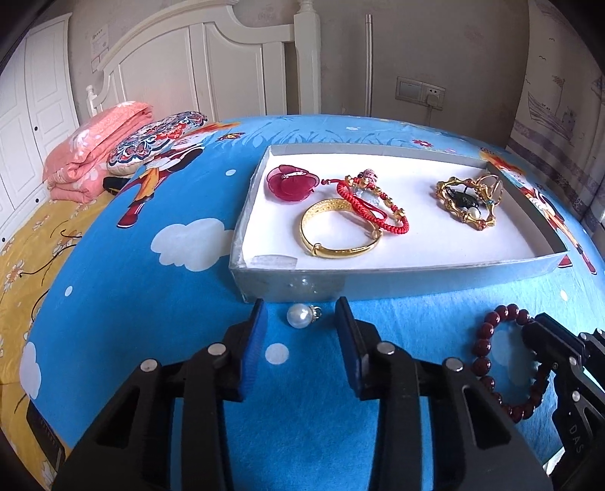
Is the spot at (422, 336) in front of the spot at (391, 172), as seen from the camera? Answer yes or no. yes
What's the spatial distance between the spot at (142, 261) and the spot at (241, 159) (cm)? roughly 18.5 cm
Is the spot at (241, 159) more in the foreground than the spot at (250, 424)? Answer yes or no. no
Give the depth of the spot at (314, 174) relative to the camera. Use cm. Around 20.4 cm.
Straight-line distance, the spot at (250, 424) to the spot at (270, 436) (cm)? Close to 1.1 cm.
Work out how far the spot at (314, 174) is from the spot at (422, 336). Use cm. Approximately 15.9 cm.
